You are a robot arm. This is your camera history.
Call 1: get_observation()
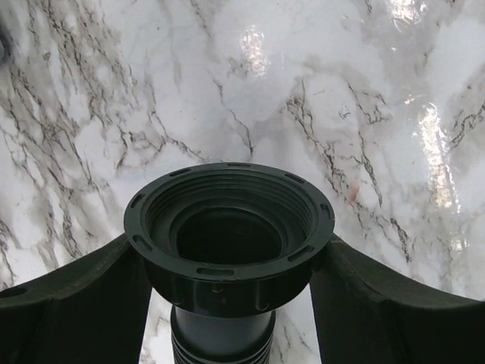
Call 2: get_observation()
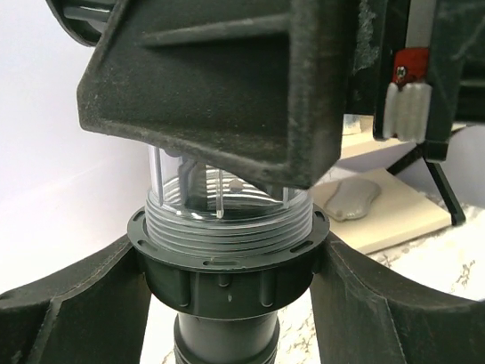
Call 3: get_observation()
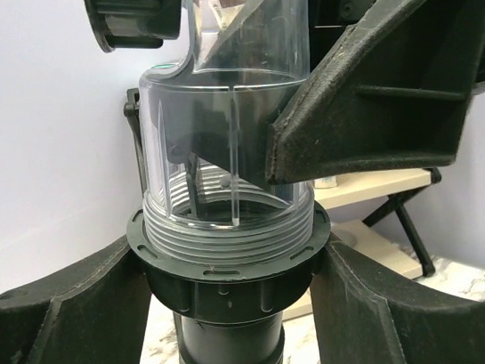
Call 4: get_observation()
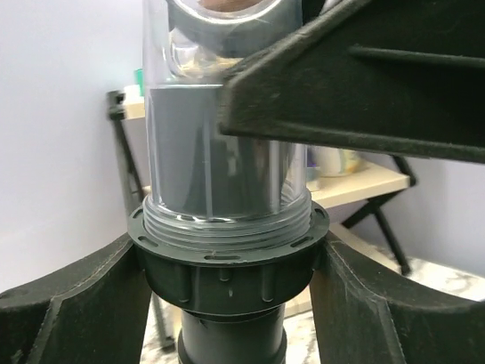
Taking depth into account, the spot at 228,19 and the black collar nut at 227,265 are 7 cm apart.
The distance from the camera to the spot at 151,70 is 10 cm.
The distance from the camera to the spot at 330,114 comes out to 9 cm.
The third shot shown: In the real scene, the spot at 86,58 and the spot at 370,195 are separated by 56 cm, point to point.
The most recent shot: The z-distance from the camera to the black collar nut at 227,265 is 9 cm.
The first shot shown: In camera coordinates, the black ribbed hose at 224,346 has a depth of 12 cm.
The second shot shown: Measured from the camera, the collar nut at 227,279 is 9 cm away.
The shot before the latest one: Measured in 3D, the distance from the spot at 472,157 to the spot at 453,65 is 69 cm.
